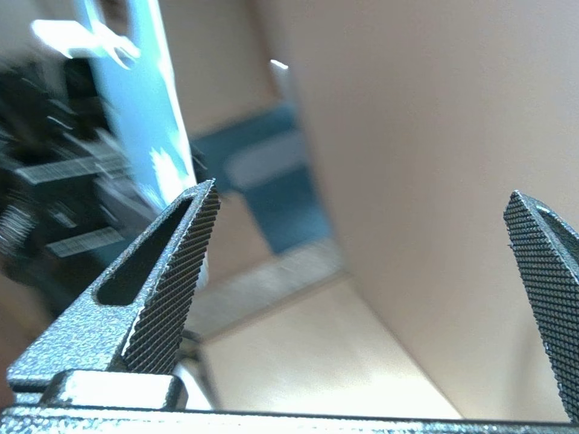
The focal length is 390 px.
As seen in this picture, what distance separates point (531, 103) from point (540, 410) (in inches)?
18.68

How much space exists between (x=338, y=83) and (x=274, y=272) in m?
0.95

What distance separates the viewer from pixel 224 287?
5.112ft

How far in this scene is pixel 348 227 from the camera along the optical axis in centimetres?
106.8

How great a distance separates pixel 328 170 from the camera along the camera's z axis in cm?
99.9

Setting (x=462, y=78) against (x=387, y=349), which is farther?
(x=387, y=349)

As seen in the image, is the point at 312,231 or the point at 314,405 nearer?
the point at 314,405

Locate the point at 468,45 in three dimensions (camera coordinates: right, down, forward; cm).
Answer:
(18.3, -17.6, 38.4)

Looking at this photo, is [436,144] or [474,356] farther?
[474,356]

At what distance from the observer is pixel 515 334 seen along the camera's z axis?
1.726 feet

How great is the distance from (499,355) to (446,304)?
0.13m

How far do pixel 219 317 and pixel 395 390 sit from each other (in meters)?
0.68

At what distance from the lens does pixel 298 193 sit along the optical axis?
190.6 centimetres

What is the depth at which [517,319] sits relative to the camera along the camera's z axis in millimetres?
508

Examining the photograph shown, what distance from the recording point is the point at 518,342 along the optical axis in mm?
528

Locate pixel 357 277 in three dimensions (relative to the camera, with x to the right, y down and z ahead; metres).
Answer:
(0.216, 0.191, 1.213)

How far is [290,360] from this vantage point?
3.938ft
